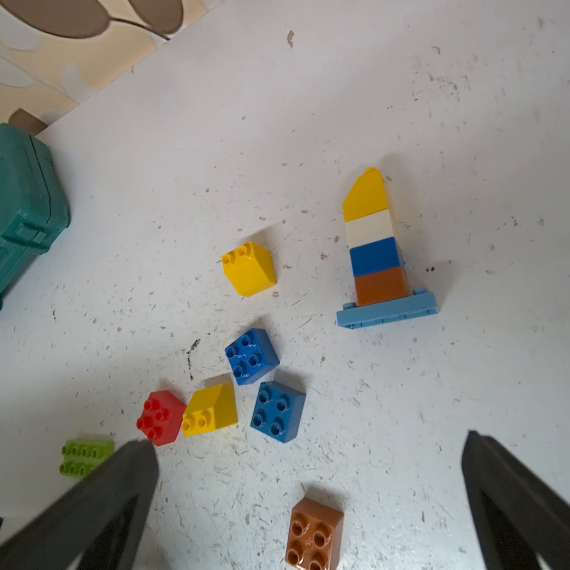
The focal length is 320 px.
the yellow brick at x=212, y=404 real width:
42 millimeters
